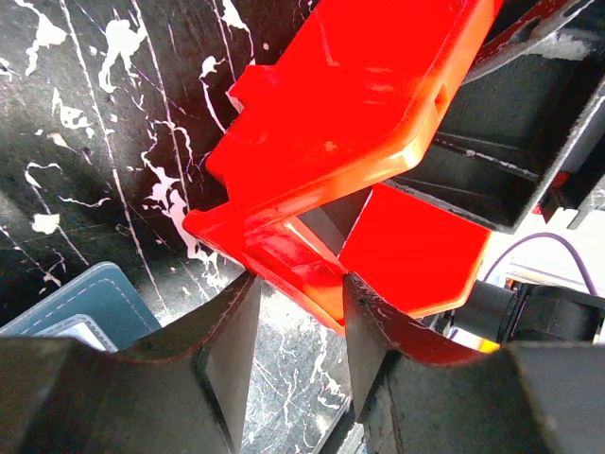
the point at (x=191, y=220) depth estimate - 0.11 meters
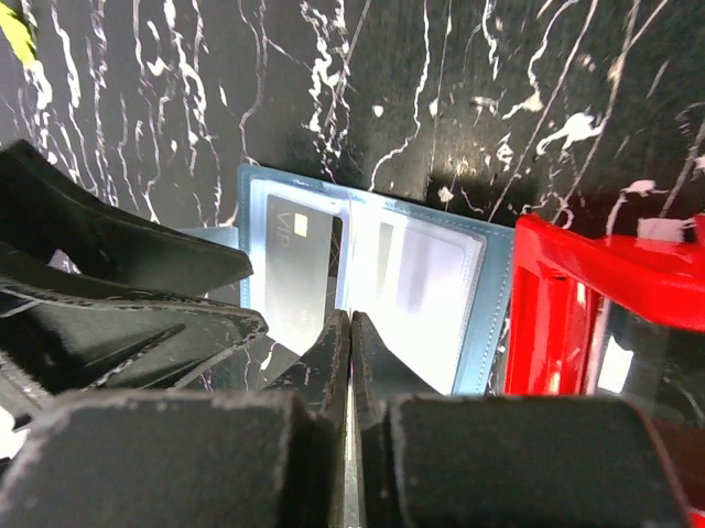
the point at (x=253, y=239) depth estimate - 0.25 meters
